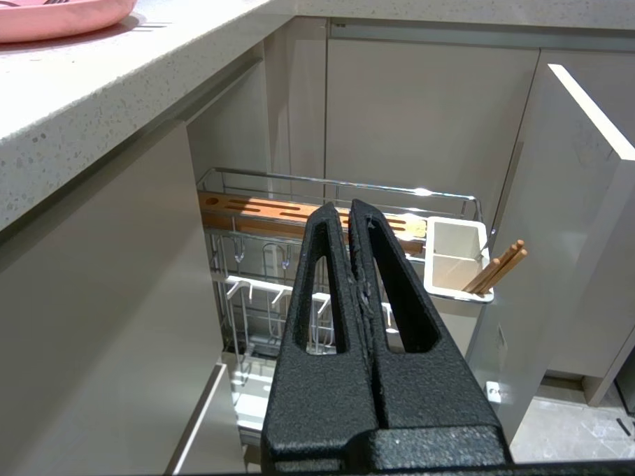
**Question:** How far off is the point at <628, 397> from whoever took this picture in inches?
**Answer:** 39.8 inches or so.

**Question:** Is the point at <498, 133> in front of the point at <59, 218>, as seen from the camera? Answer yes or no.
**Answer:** no

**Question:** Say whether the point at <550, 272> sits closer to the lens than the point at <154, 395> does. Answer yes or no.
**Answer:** no

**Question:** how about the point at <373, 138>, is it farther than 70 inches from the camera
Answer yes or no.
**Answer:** no

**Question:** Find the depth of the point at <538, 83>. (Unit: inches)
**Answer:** Close to 26.7 inches.

